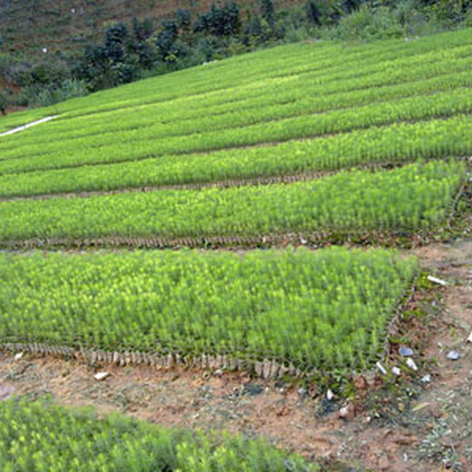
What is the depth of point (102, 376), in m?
5.955
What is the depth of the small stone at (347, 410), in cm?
443.4
